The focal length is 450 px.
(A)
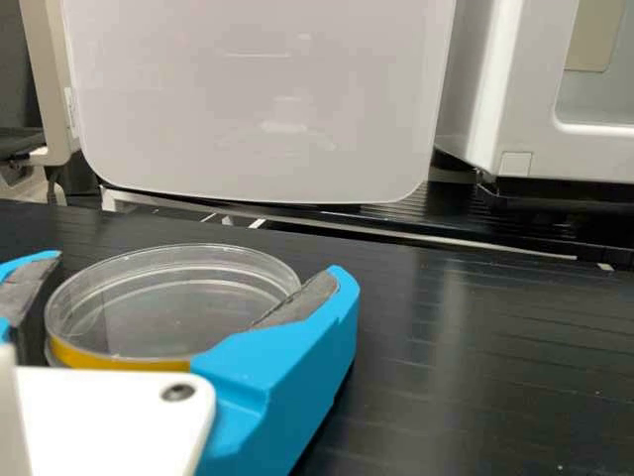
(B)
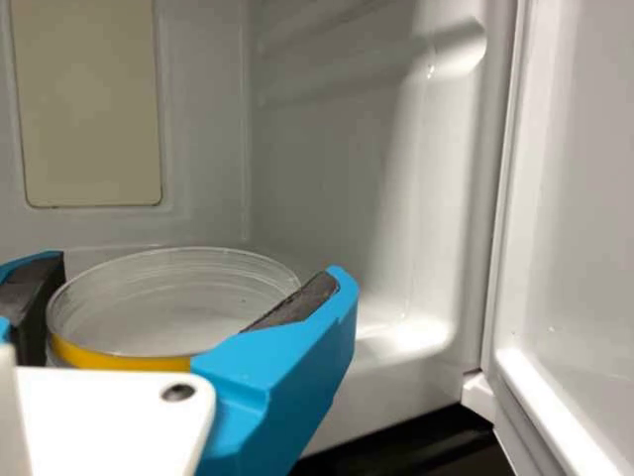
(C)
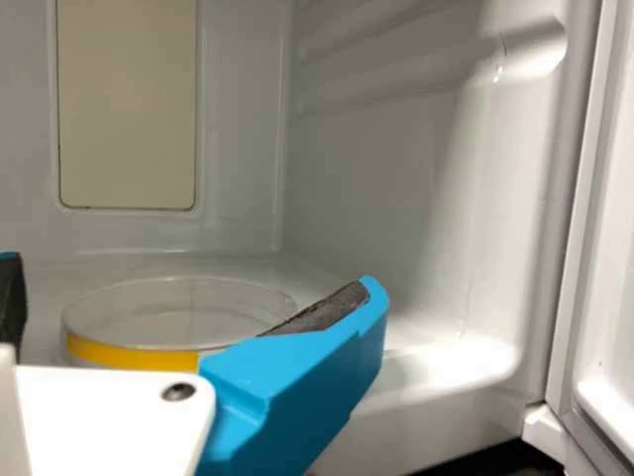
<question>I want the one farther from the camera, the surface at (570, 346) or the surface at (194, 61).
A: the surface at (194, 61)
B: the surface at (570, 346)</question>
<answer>A</answer>
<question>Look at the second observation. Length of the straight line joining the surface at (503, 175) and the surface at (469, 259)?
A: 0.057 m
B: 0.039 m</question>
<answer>B</answer>
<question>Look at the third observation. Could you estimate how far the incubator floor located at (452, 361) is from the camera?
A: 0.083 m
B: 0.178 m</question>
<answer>B</answer>
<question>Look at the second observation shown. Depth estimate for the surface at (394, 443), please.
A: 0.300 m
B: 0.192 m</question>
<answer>B</answer>
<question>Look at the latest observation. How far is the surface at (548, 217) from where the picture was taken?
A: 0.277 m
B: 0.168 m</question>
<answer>B</answer>
